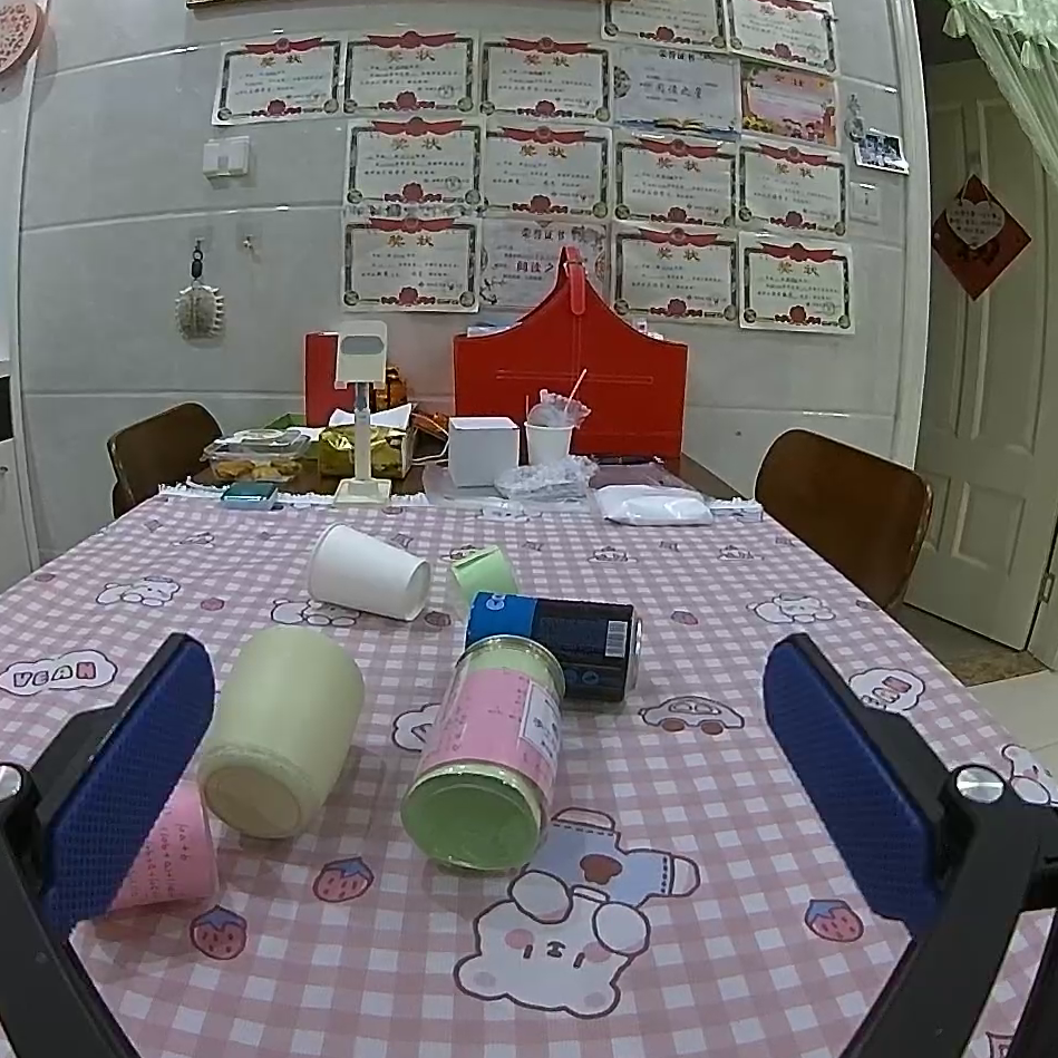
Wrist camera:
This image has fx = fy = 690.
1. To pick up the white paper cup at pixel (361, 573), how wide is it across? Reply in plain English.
Width-wise, the white paper cup at pixel (361, 573) comes in at 6.1 centimetres.
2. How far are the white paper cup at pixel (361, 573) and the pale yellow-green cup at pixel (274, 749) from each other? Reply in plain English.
The straight-line distance between the white paper cup at pixel (361, 573) and the pale yellow-green cup at pixel (274, 749) is 27.0 centimetres.
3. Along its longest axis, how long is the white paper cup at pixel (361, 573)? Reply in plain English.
The estimate for the length of the white paper cup at pixel (361, 573) is 10.2 centimetres.
